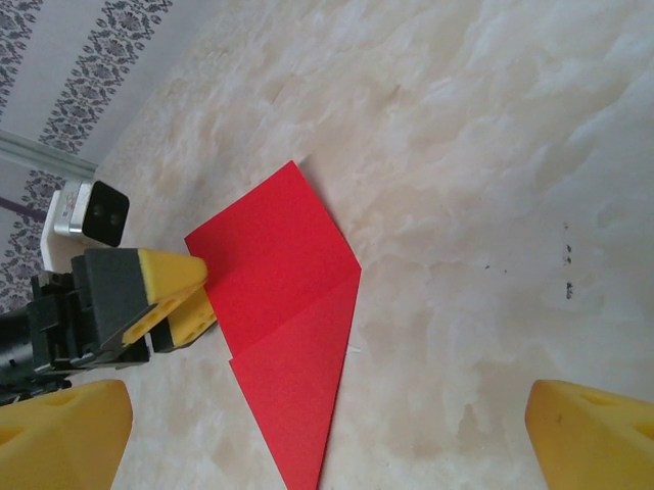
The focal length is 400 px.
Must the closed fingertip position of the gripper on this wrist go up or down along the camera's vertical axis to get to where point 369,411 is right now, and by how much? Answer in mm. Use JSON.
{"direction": "down", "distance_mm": 45}

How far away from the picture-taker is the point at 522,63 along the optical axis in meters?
0.19

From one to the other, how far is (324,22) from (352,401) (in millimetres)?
288

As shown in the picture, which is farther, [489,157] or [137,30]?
[137,30]

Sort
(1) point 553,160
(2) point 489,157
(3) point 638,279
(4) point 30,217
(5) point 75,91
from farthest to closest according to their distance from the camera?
(4) point 30,217 → (5) point 75,91 → (2) point 489,157 → (1) point 553,160 → (3) point 638,279

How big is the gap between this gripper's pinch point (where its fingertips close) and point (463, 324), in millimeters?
101

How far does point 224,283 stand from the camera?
0.27 m

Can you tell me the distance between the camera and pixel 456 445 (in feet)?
0.54

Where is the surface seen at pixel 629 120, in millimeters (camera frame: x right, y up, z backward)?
(113, 48, -148)

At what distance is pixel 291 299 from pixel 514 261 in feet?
0.42

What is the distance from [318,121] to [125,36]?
1.636 feet

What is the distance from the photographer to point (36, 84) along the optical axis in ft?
2.24

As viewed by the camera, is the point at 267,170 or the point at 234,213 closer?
the point at 234,213

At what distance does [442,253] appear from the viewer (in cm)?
19.1

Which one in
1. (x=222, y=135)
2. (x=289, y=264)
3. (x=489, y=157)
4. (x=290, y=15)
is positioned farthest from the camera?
(x=222, y=135)

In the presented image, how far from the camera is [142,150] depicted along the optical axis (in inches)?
24.34

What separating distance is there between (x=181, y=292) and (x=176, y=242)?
21.0 centimetres

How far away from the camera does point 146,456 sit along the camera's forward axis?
35.3cm

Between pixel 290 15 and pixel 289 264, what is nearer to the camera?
pixel 289 264

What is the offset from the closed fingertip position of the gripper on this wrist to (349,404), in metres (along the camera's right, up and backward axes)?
(0.011, -0.045, -0.115)

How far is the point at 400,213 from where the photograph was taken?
21.7cm

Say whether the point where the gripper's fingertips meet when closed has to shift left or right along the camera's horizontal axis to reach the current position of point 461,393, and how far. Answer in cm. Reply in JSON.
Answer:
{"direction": "right", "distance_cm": 5.6}

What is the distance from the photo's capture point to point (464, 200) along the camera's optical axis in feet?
0.62

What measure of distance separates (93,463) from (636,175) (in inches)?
7.25

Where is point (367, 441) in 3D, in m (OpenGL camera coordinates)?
(0.020, -0.094, -0.195)

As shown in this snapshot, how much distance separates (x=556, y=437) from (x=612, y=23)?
16.7 cm

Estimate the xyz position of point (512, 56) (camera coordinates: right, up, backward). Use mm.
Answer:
(89, 93, -191)
